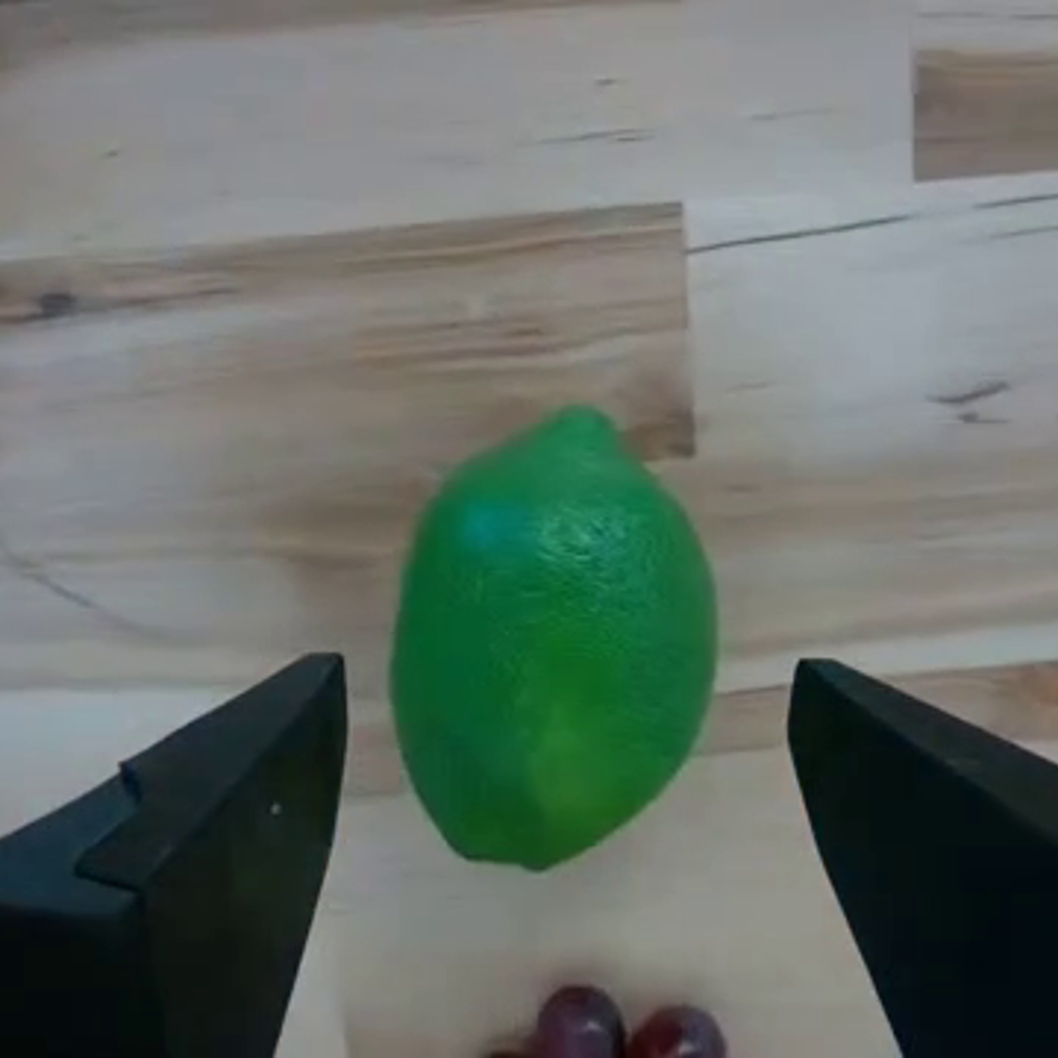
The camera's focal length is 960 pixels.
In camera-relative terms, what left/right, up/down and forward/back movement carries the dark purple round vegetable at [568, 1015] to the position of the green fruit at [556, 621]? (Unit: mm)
6mm left, 80mm up, 54mm back

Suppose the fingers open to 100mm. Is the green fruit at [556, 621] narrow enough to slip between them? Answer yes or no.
Yes

